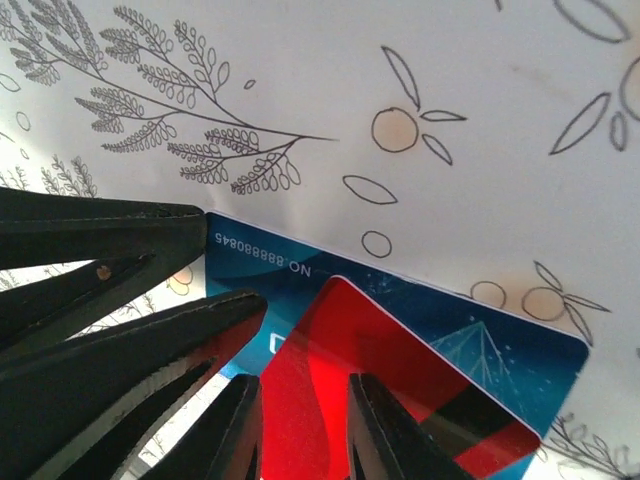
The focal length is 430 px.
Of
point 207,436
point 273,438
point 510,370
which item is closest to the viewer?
point 207,436

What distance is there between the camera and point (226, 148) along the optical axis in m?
0.10

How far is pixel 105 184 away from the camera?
120mm

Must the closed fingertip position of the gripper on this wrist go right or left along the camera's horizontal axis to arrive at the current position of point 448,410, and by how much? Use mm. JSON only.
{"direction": "right", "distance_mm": 30}

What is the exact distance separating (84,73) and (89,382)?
83 mm

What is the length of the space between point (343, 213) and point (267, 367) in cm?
5.4

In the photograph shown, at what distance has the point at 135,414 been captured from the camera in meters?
0.08

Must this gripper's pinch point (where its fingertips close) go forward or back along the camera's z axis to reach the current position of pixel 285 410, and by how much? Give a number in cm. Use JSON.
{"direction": "forward", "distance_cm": 2.6}

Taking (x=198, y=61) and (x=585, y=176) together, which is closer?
(x=585, y=176)

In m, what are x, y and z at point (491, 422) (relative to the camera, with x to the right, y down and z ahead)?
(0.036, 0.038, 0.091)

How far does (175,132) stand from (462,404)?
8.9cm

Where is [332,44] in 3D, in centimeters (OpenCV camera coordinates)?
(0.2, -3.4, 7.6)

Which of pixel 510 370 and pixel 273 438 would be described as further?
pixel 273 438

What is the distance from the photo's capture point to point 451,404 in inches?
3.68

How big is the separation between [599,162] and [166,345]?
0.07m

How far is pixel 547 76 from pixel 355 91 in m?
0.03

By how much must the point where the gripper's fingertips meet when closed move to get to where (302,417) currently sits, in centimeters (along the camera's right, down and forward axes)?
(-0.3, 1.4, 2.3)

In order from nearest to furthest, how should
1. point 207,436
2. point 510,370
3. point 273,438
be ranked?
point 207,436
point 510,370
point 273,438

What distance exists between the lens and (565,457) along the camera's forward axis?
0.09m

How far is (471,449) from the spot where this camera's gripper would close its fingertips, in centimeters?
3.8

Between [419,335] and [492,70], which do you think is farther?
[419,335]

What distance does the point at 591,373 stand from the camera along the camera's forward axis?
0.253 ft

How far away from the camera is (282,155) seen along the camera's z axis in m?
0.09

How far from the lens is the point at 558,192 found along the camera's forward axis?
2.69 inches

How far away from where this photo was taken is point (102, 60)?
4.03 inches

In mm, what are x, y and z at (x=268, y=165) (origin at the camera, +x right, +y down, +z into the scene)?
(-11, -16, 92)

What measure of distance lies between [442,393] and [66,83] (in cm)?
12.2
